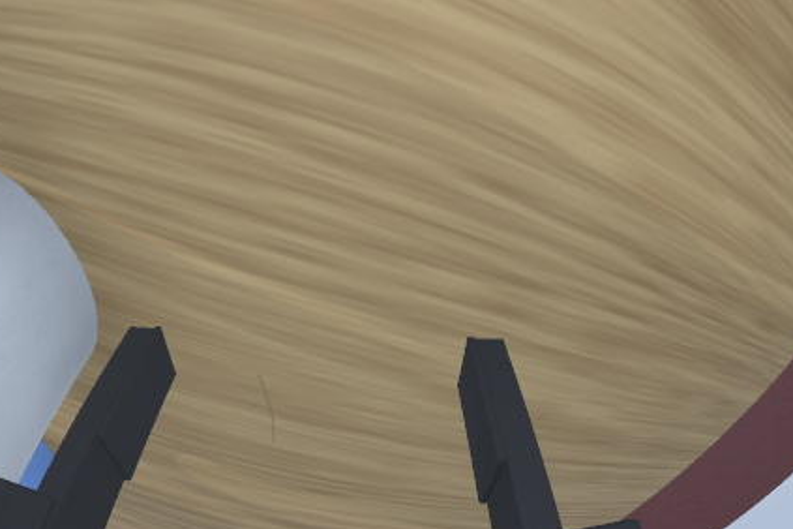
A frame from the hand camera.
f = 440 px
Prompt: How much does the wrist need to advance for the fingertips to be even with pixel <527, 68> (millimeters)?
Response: 29 mm

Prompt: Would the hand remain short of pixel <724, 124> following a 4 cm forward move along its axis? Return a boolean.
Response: false

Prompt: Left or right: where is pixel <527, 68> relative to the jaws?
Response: right

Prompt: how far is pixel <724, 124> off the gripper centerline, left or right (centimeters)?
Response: right by 10.1 cm

